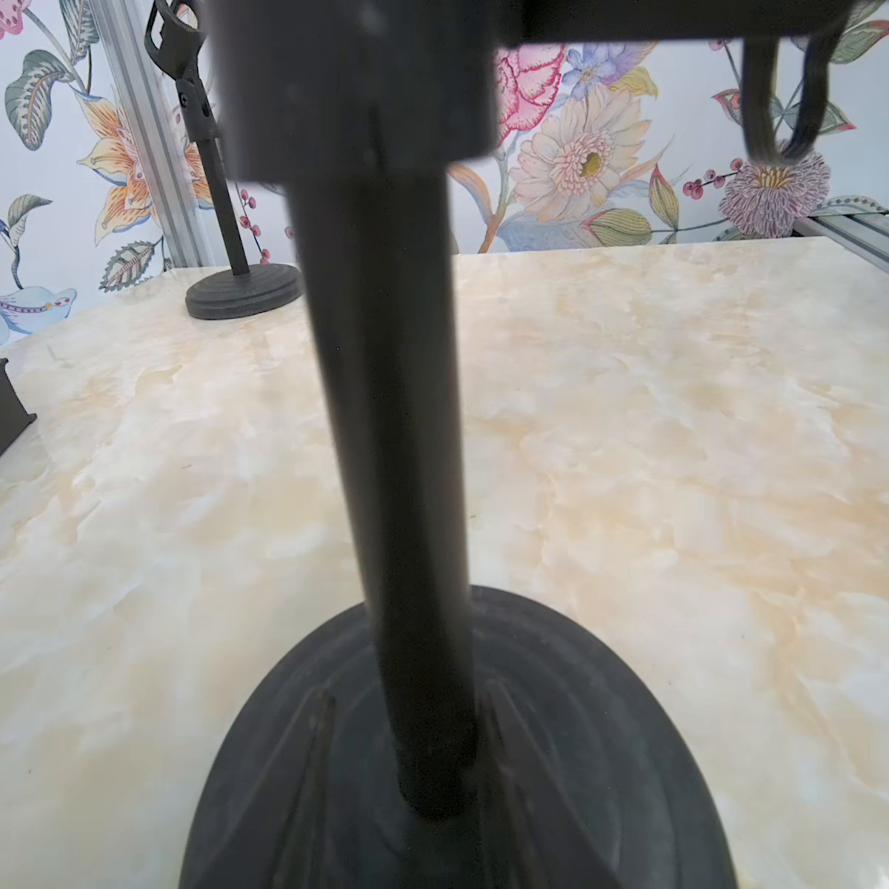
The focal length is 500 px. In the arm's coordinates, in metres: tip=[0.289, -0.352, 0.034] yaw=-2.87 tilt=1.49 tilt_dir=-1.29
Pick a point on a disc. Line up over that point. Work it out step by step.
Disc: at (392, 850)
Spot straight below the gripper: (427, 825)
Error right in the picture ~ -0.004 m
Error up in the picture ~ -0.017 m
Picture right, in the arm's axes = (cos(yaw), sin(yaw)) = (cos(-2.87), sin(-2.87)) = (-0.963, -0.268)
Picture up, in the arm's axes = (-sin(yaw), cos(yaw)) = (0.268, -0.963)
Move = error right * picture right + error up * picture up = -0.004 * (-0.963, -0.268) + (-0.017) * (0.268, -0.963) = (-0.001, 0.017) m
Goal = tip + move = (0.289, -0.352) + (-0.001, 0.017) = (0.288, -0.335) m
Distance to move = sqrt((-0.001)**2 + 0.017**2) = 0.017 m
Already lined up (within 0.02 m)? 0.017 < 0.02, so yes
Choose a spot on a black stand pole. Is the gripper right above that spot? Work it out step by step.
Black stand pole: at (244, 291)
Spot straight below the gripper: (427, 825)
Error right in the picture ~ -0.152 m
Error up in the picture ~ 0.395 m
Picture right, in the arm's axes = (cos(yaw), sin(yaw)) = (cos(-2.87), sin(-2.87)) = (-0.963, -0.268)
Picture up, in the arm's axes = (-sin(yaw), cos(yaw)) = (0.268, -0.963)
Move = error right * picture right + error up * picture up = -0.152 * (-0.963, -0.268) + 0.395 * (0.268, -0.963) = (0.252, -0.340) m
Goal = tip + move = (0.289, -0.352) + (0.252, -0.340) = (0.541, -0.692) m
Distance to move = sqrt(0.252**2 + (-0.340)**2) = 0.423 m
Lined up (within 0.02 m)? 0.423 >= 0.02, so no
